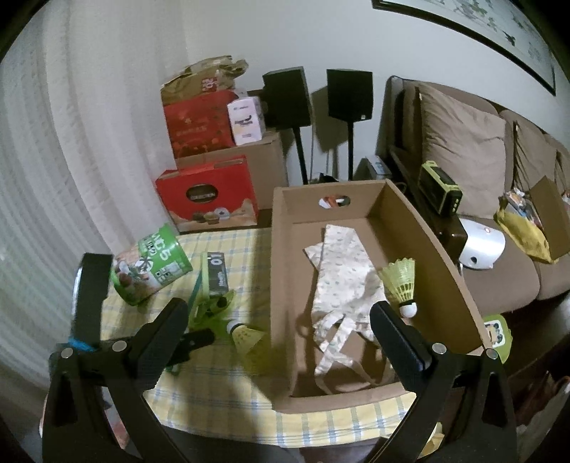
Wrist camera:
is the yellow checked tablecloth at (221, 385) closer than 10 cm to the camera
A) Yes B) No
B
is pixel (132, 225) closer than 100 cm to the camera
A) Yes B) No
A
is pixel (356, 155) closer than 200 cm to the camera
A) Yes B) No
A
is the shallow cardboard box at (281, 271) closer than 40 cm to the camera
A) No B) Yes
B
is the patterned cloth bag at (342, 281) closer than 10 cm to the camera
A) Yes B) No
B
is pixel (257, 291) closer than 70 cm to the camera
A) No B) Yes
B
